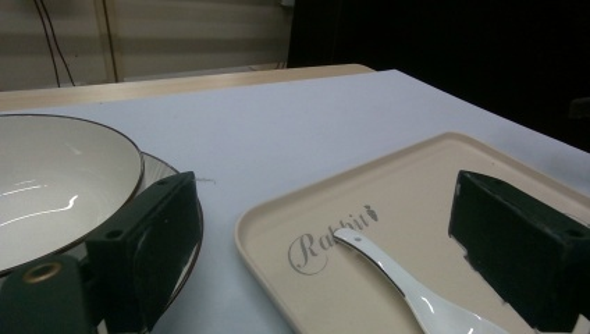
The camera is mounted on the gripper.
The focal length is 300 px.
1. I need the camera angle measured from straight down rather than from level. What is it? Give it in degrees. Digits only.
55
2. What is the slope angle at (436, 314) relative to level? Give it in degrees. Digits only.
17
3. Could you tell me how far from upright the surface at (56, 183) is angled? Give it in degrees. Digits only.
40
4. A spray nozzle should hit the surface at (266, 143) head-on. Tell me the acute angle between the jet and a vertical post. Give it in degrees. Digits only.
0
